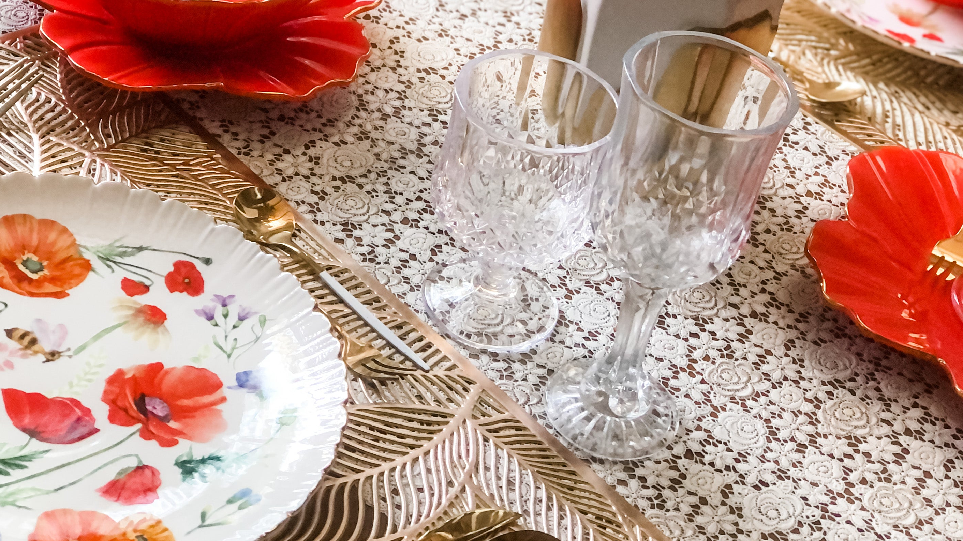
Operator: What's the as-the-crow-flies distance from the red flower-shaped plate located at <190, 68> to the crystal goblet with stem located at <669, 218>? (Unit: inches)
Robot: Best guess: 10.9 in.
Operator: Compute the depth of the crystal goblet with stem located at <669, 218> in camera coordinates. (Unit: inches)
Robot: It's 30.2 in away.
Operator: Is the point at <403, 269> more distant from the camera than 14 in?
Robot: yes
